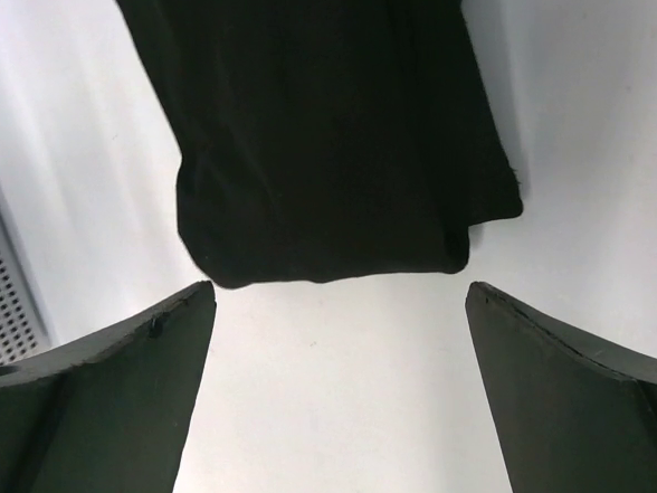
**What's the range from the camera to the spot at pixel (427, 268), in centimetres? Reply in plain English.**
The spot at pixel (427, 268) is at a depth of 19.3 centimetres.

**From this vantage point, how far off is the spot at pixel (56, 163), in centimetres? Reply in plain English.**
Along the camera's viewing axis, the spot at pixel (56, 163) is 41.5 centimetres out.

**Range to the spot at pixel (634, 214), in centimetres? Reply in plain English.**
As far as I can tell, the spot at pixel (634, 214) is 16.4 centimetres from the camera.

**Between the spot at pixel (577, 72) and the spot at pixel (451, 368), which is nearer the lens? Reply in plain English.**
Of the spot at pixel (451, 368) and the spot at pixel (577, 72), the camera is closer to the spot at pixel (577, 72).

**How far off is the spot at pixel (439, 434) from whoever took this picture, in centimetres? Reply in plain English.**
From the lens, the spot at pixel (439, 434) is about 26.0 centimetres away.

